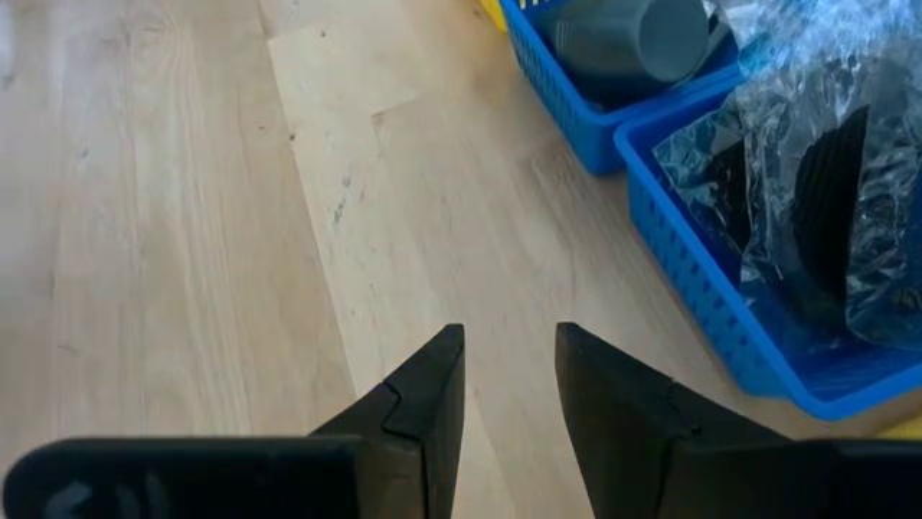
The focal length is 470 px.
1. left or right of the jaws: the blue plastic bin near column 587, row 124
Right, no doubt.
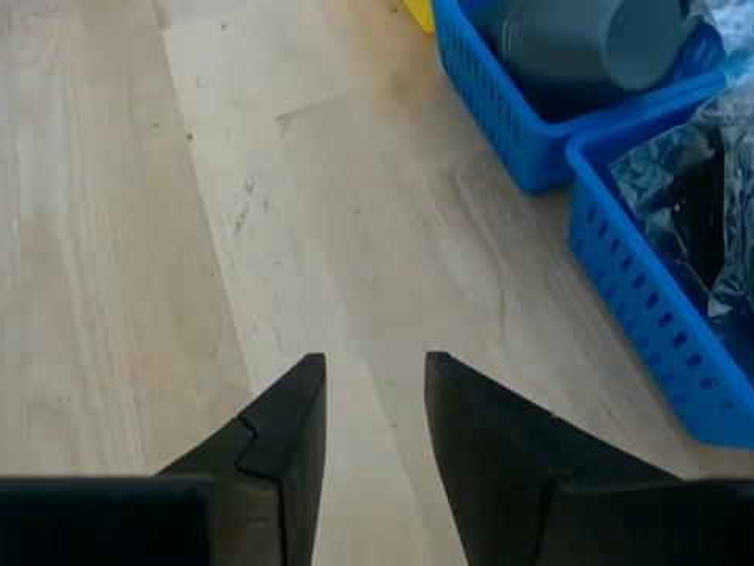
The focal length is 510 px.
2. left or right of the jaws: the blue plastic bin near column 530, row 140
Right, no doubt.
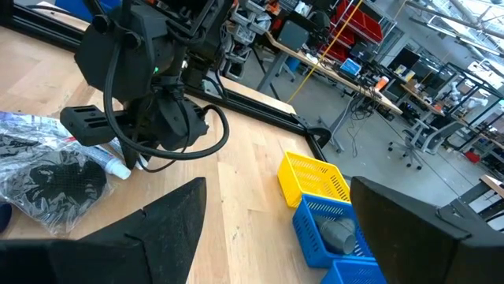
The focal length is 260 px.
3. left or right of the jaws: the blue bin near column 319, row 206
Right, no doubt.
